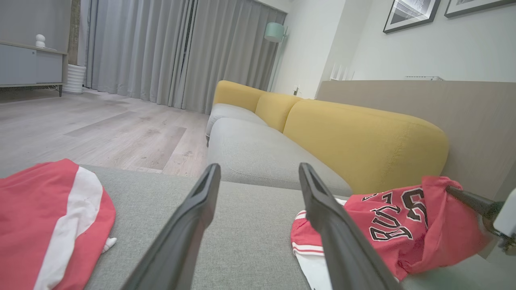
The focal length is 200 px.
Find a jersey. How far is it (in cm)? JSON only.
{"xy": [418, 224], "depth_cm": 31.6}
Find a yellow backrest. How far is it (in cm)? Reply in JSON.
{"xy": [382, 147], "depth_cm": 78.3}
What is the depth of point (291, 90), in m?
2.586
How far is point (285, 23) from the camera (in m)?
3.370
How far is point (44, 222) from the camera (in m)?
0.211
